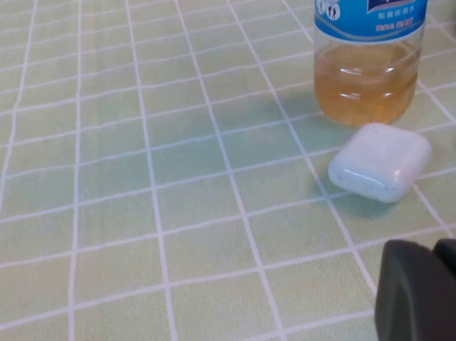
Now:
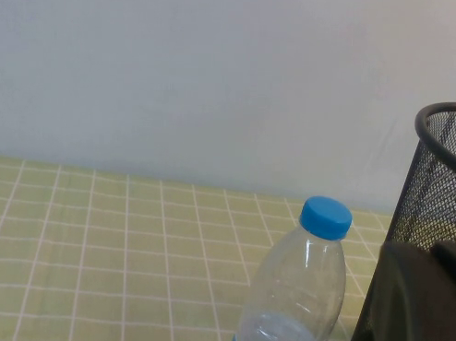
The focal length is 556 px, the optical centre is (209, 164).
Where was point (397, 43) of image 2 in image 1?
out of view
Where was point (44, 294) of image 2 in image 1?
[99, 54]
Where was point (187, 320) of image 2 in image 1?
[265, 31]
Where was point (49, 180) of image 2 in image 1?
out of view
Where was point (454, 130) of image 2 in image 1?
out of view
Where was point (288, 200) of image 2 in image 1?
out of view
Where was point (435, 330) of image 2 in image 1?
on the gripper
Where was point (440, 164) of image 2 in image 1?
out of view
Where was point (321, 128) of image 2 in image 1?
out of view
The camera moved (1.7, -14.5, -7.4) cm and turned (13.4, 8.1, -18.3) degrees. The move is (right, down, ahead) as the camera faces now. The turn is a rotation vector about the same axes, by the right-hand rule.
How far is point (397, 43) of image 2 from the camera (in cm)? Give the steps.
Same point in image 1: out of view, so can't triangulate
Estimated depth ~ 75.2 cm
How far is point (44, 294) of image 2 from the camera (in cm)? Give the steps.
Same point in image 1: (99, 54)
Lens distortion: small
Corrected for the turn = (99, 54) rotated by (-13.4, -8.1, 18.3) degrees = (40, 140)
Shift in y = 140 - 294 = -154 px
Pixels from centre = 140 - 164 = -24 px
Depth = (focal length * move down - pixels from centre * move ahead) / shift = (556 * (-14.5) - (-24) * (-7.4)) / (-154) = (-8062 - 177.6) / (-154) = -8239.6 / (-154) = 53.5 cm
